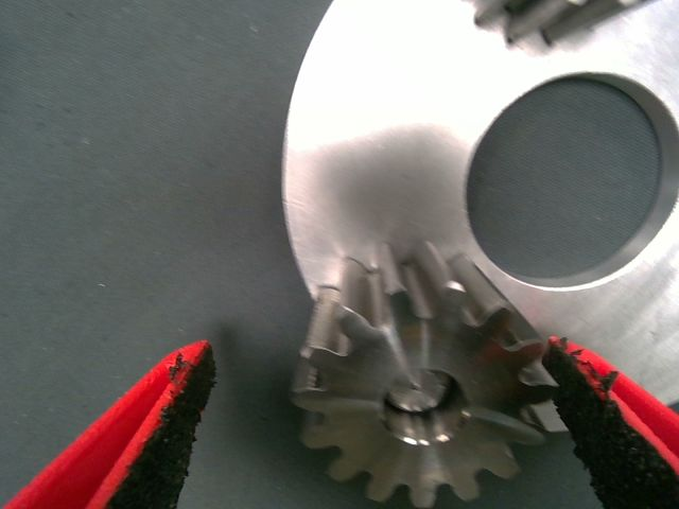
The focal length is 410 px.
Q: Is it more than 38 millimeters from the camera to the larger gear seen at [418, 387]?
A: yes
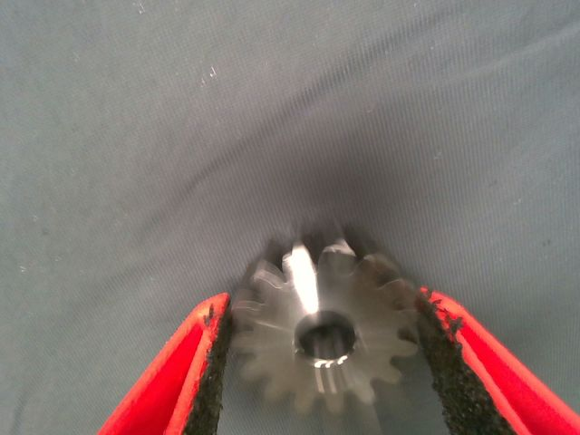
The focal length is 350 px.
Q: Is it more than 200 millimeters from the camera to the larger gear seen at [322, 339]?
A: no
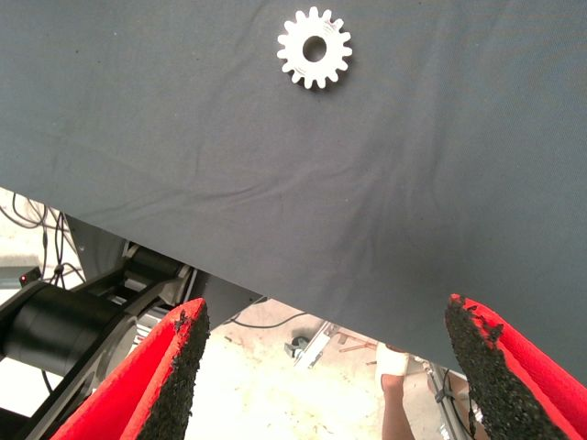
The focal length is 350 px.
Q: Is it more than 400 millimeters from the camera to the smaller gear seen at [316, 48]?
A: no
